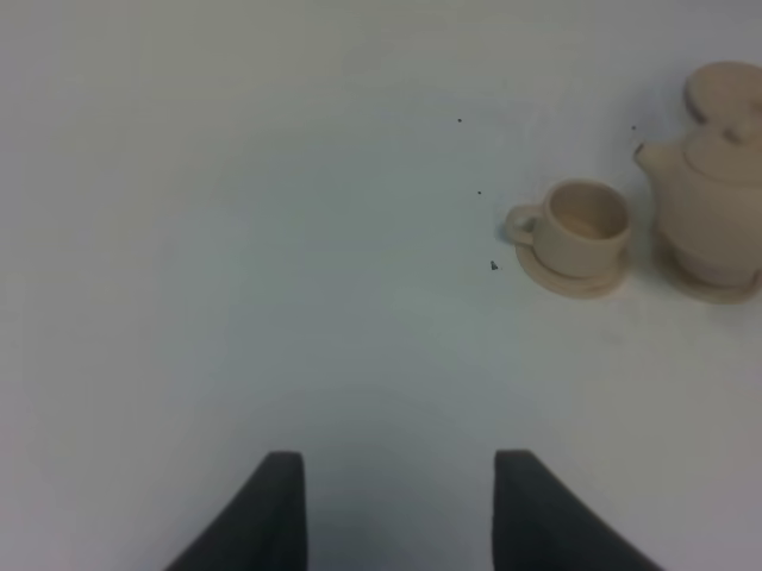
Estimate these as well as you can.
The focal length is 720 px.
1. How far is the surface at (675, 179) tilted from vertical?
Around 12°
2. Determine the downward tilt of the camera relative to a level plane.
Around 50°
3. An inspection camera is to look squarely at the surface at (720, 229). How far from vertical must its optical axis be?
Around 64°
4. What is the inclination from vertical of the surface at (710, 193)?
Around 5°
